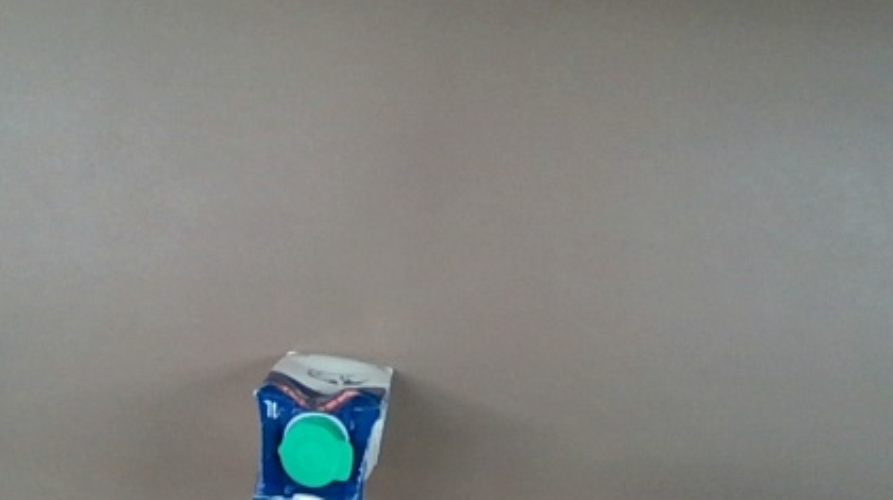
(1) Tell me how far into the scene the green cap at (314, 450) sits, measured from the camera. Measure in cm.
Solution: From the viewpoint of this photo, the green cap at (314, 450) is 38.6 cm away.
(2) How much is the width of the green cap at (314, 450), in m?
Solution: The physical width of the green cap at (314, 450) comes out to 0.034 m.
